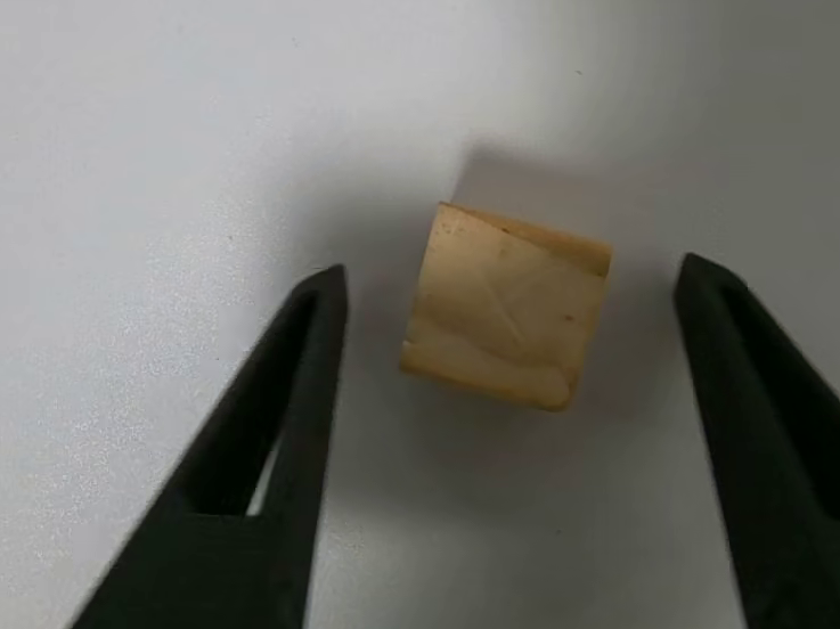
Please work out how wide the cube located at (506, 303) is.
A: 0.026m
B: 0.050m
A: 0.026m
